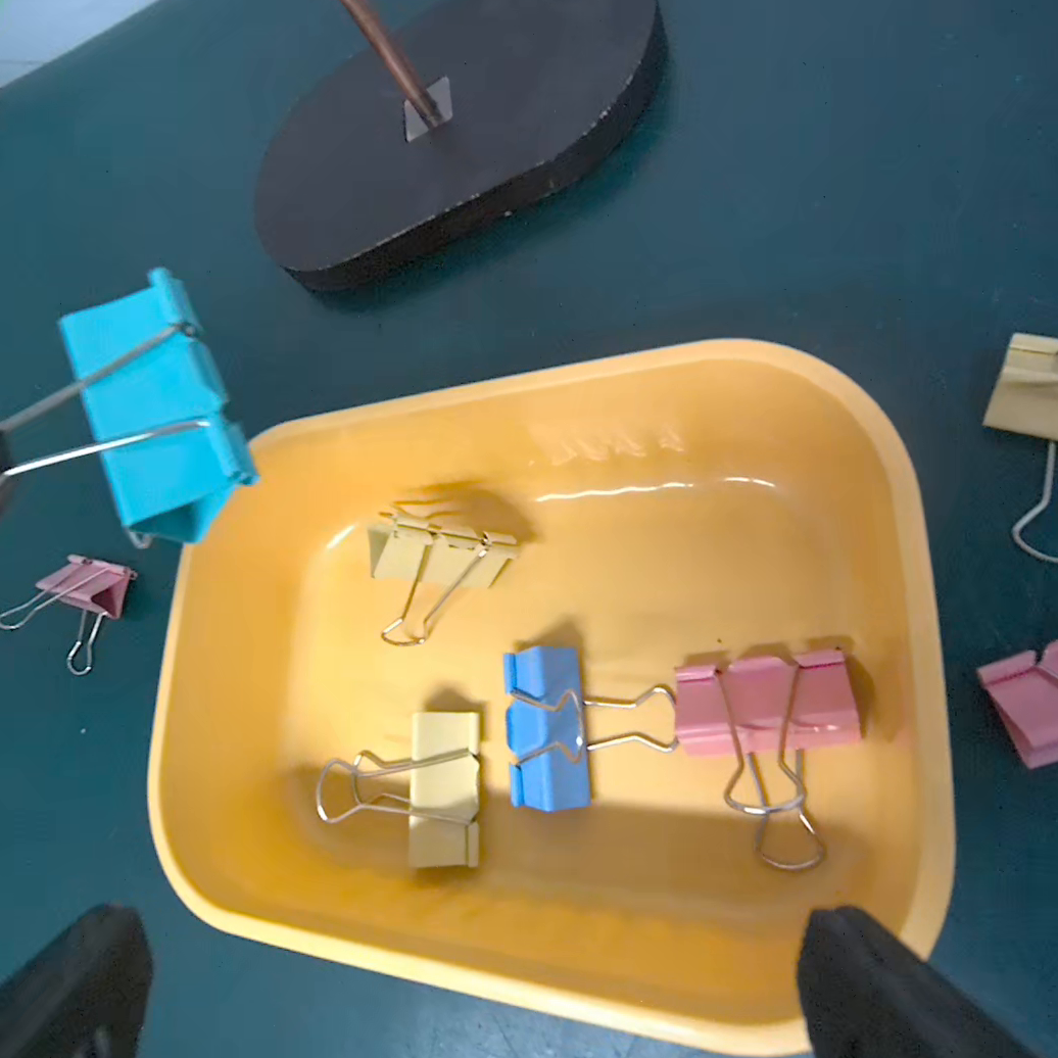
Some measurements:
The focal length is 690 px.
The teal clip near 154,406, compared to the box near 520,979, appears on the left side in the image.
the small pink clip near 84,591 is the destination; in depth from the camera, the teal clip near 154,406 goes farther
Pushing the small pink clip near 84,591 to the blue clip near 545,725 moves it, in depth from the camera, closer
Which way the teal clip near 154,406 moves to reach the blue clip near 545,725, left or right in the image: right.
The side of the image the small pink clip near 84,591 must move toward to reach the box near 520,979 is the right.
Along the image's vertical axis, the teal clip near 154,406 is displaced from the box near 520,979 in this direction: up.
Sliding the small pink clip near 84,591 over to the box near 520,979 would move it in the image in this vertical direction: down.
